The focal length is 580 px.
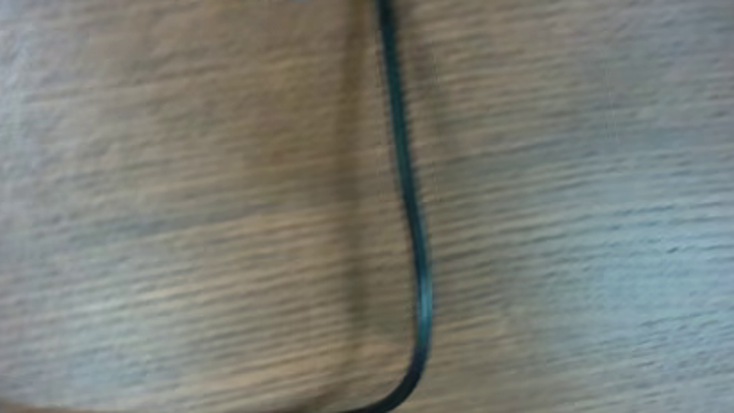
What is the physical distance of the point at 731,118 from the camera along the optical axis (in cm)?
12.6

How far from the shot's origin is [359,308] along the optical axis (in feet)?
0.446

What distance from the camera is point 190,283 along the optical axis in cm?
12.8

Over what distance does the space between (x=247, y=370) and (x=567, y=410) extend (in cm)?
8.9

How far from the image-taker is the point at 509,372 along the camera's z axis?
5.93 inches

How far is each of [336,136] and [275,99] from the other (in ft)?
0.046

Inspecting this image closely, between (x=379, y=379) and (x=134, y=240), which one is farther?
(x=379, y=379)

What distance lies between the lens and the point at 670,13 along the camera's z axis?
0.375 feet

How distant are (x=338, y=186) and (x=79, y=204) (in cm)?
5.3

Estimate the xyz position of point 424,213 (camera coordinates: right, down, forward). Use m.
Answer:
(0.012, 0.002, 0.127)

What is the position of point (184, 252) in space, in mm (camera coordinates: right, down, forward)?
(-39, 10, 124)

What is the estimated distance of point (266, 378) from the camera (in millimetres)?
142

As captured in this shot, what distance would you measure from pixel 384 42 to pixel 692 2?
61 millimetres

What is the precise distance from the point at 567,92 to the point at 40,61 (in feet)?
0.329

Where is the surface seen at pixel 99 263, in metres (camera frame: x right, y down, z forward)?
(-0.057, 0.012, 0.123)

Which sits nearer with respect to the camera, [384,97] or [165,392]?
[384,97]

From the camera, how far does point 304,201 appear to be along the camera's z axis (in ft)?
0.402

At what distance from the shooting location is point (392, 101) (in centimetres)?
11.5

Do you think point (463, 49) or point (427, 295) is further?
point (427, 295)

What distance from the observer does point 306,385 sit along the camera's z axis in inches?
5.68

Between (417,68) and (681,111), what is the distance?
0.059 metres
